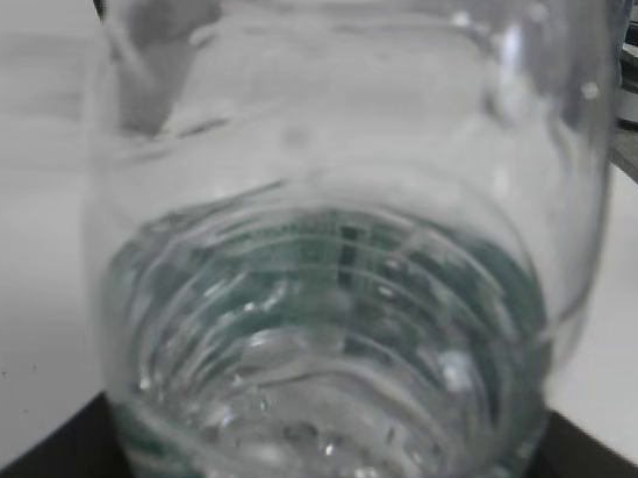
What's the range from the camera to the point at (616, 309)? In cm, please. A rough figure will do. Just the number.
24
What's the range from the camera to the point at (81, 77)? In cm, please. A rough figure will do. Just the number.
36
What's the range from the camera to the point at (21, 269)? In cm, please. A rough figure will do. Just the number.
21
